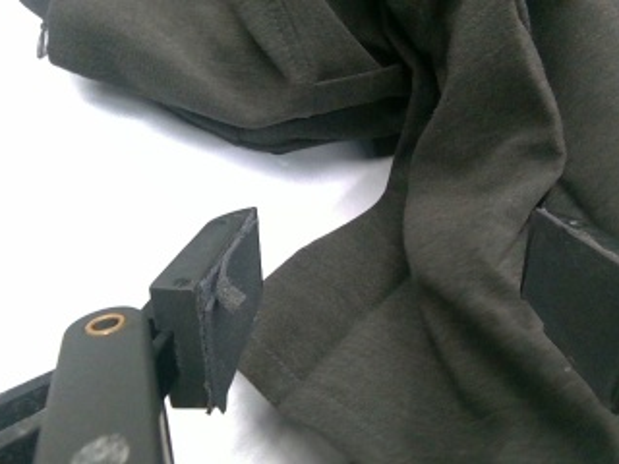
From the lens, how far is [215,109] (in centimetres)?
20.2

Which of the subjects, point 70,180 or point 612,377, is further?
point 70,180

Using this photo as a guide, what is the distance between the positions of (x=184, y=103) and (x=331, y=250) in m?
0.099

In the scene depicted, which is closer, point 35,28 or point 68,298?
point 68,298

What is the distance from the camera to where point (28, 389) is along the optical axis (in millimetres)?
66

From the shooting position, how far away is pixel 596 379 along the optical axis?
0.076 metres

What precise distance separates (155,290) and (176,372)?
1.5 cm

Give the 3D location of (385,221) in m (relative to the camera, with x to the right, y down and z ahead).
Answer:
(0.037, -0.005, 0.198)

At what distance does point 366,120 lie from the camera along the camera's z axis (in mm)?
227

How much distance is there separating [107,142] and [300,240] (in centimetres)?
9.4

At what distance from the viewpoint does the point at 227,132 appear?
207 millimetres

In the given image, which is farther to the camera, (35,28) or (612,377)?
(35,28)

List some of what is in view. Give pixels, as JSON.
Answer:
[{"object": "garment", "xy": [424, 319]}]

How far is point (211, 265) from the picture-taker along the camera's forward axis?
0.077 m

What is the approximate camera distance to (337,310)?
0.173m

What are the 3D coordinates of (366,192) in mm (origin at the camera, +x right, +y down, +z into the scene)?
(29, -20, 211)

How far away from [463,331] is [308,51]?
0.145 metres

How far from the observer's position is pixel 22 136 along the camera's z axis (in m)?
0.180
